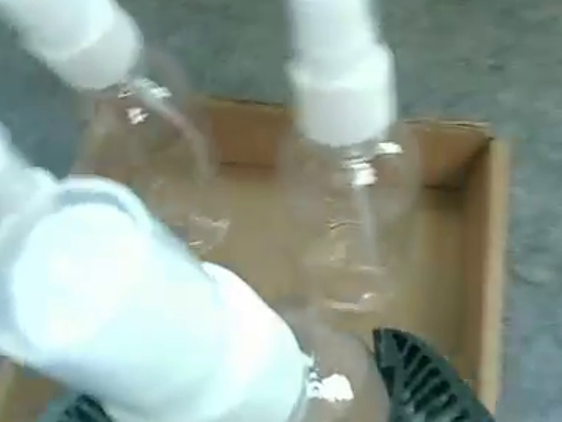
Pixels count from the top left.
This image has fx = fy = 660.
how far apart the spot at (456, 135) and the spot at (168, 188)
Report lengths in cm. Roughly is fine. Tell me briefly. Taking depth into account, the spot at (456, 135) and the spot at (168, 188) are 11 cm apart.
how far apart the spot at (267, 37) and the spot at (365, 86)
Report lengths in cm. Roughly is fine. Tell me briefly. Taking depth into account, the spot at (267, 37) and the spot at (365, 86) are 18 cm apart.
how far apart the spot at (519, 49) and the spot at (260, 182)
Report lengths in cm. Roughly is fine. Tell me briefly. Taking depth into account, the spot at (519, 49) and the spot at (260, 182) are 14 cm apart.
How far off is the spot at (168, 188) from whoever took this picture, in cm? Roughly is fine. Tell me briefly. Seen from the camera, the spot at (168, 188) lies at a depth of 23 cm.
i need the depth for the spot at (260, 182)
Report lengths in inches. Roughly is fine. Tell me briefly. The camera is separated from the spot at (260, 182) by 11 in.
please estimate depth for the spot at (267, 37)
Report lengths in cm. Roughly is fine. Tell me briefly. In camera coordinates, the spot at (267, 37) has a depth of 32 cm.
